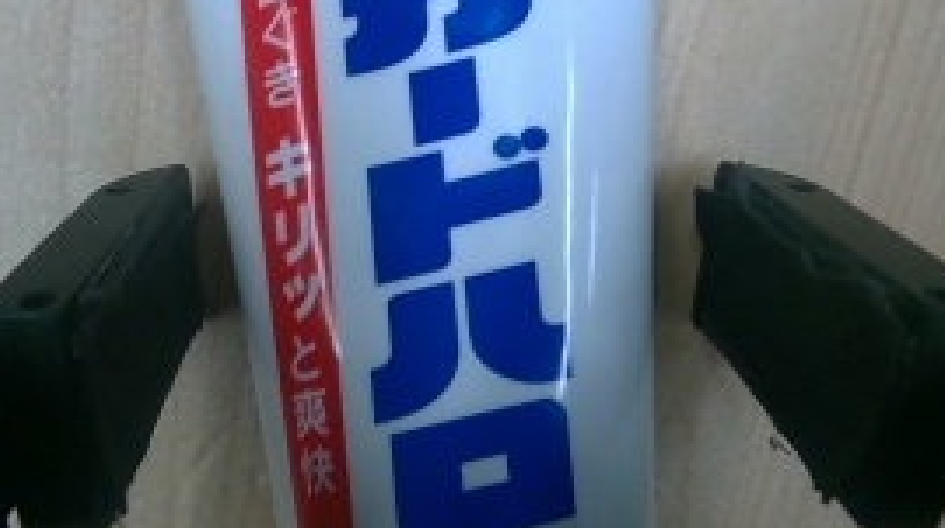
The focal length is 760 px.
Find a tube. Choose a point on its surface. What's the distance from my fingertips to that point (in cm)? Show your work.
Where the fingertips would meet: pixel (463, 237), depth ≈ 11.2 cm
Tube: pixel (425, 225), depth ≈ 7.5 cm
Forward = object depth - fingertip depth = 7.5 - 11.2 = -3.7 cm
Right of the fingertips ≈ -0.7 cm
Down from the fingertips ≈ -0.2 cm
Total distance = √(forward² + right² + down²) = √((-3.7)² + (-0.7)² + (-0.2)²) = 3.8 cm
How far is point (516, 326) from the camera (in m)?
0.076
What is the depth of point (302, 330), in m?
0.078
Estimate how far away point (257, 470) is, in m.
0.108
